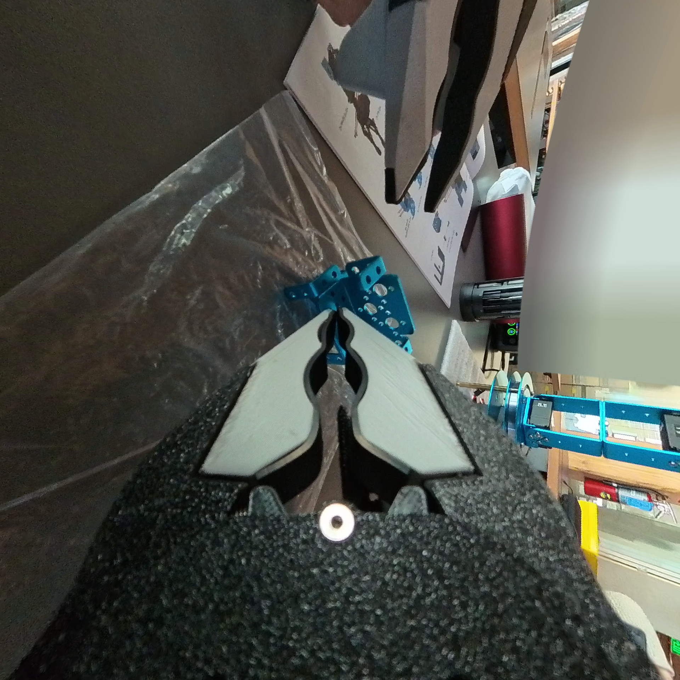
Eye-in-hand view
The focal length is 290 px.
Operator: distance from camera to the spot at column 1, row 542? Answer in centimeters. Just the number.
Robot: 8.6
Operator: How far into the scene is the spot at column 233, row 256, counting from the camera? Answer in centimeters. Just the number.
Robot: 14.3
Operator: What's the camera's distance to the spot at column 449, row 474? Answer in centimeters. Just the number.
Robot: 6.4
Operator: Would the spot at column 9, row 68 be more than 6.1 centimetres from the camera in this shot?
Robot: yes
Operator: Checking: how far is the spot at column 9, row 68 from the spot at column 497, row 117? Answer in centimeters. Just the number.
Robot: 109.9
